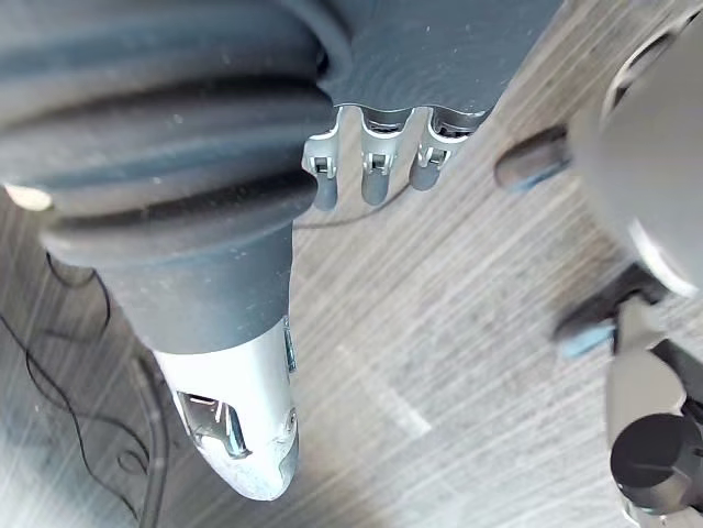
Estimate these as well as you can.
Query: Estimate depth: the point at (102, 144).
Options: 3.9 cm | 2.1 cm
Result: 3.9 cm
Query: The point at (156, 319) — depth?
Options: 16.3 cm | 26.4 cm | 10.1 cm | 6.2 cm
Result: 6.2 cm
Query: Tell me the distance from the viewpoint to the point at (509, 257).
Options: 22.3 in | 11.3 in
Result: 22.3 in
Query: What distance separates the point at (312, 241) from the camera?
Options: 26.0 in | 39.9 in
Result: 26.0 in
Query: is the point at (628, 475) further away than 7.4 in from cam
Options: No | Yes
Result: Yes
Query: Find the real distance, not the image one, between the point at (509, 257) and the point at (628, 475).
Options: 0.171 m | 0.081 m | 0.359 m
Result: 0.359 m
